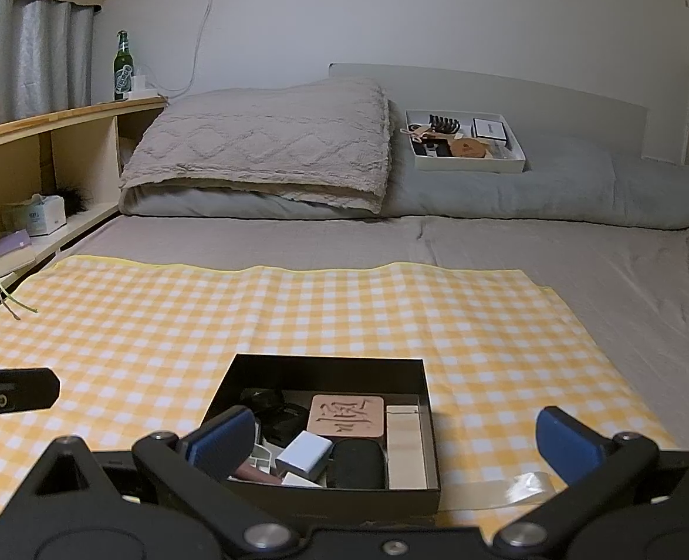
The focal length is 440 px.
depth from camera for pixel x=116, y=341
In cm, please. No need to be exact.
approx. 58 cm
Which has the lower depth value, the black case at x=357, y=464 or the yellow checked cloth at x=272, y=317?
the black case
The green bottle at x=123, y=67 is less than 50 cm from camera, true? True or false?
false
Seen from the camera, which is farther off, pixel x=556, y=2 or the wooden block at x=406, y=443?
pixel x=556, y=2
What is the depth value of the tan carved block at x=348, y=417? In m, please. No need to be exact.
approx. 0.43 m
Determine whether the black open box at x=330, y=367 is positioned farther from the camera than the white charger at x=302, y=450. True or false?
true
